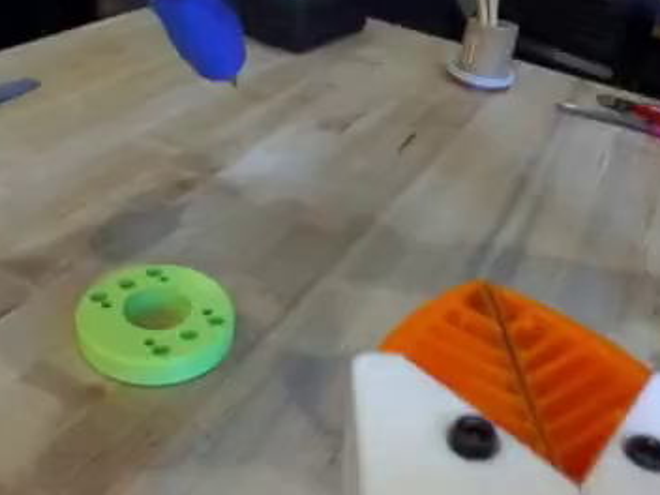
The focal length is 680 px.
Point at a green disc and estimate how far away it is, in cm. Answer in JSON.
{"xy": [152, 310], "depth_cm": 40.8}
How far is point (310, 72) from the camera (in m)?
0.774
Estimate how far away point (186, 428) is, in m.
0.350
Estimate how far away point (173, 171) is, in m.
0.556
